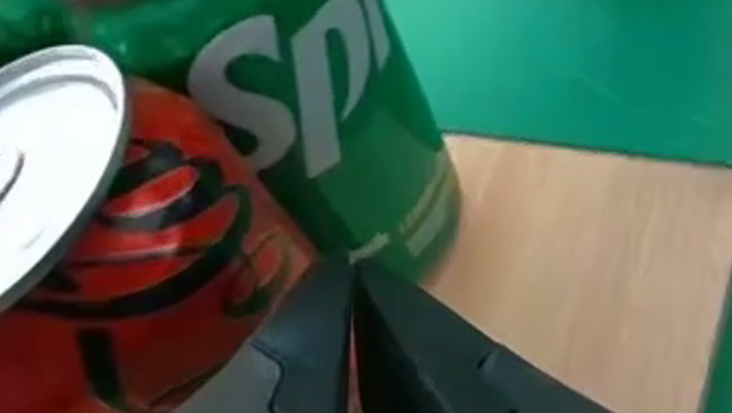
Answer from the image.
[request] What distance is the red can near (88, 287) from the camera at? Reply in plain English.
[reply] The depth of the red can near (88, 287) is 9.0 centimetres.
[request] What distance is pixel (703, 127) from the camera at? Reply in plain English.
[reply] The depth of pixel (703, 127) is 25.1 centimetres.
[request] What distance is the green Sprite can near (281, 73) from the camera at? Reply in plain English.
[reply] The depth of the green Sprite can near (281, 73) is 13.3 centimetres.
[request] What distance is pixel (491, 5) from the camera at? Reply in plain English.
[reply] The depth of pixel (491, 5) is 32.6 centimetres.
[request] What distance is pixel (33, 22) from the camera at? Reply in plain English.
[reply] The depth of pixel (33, 22) is 15.6 centimetres.
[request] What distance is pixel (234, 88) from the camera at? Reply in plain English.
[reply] The depth of pixel (234, 88) is 13.1 centimetres.
